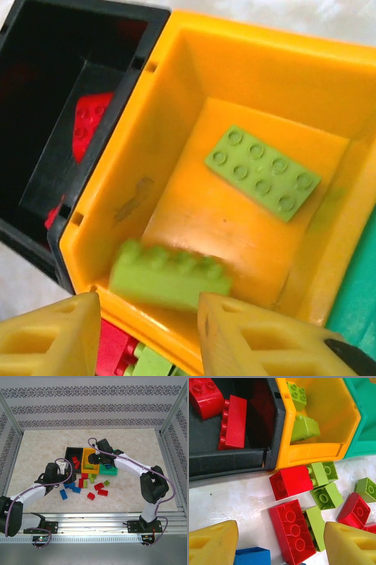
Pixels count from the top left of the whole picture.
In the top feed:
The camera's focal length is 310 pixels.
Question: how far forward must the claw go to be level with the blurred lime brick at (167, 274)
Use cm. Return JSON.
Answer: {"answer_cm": 6.8}

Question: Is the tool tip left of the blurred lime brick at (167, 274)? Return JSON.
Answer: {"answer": true}

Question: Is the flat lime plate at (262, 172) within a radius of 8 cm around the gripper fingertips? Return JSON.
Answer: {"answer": false}

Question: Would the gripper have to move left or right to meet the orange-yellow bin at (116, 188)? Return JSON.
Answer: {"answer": "left"}

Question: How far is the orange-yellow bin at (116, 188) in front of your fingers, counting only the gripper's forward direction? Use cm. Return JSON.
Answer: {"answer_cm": 8.4}

